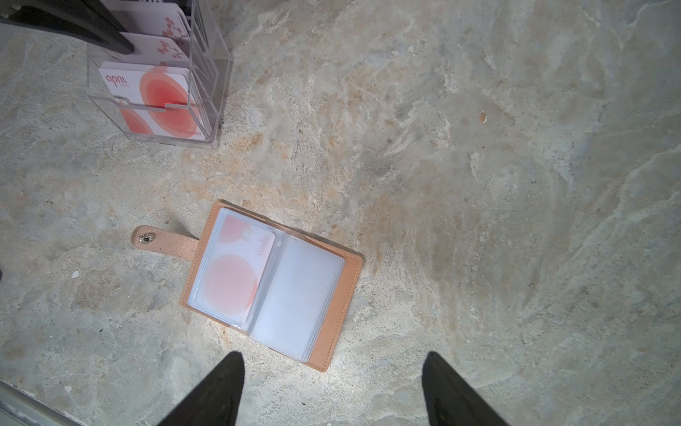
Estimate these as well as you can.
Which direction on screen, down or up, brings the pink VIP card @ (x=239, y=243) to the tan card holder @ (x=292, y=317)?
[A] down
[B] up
[A]

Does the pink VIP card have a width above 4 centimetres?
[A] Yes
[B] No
[A]

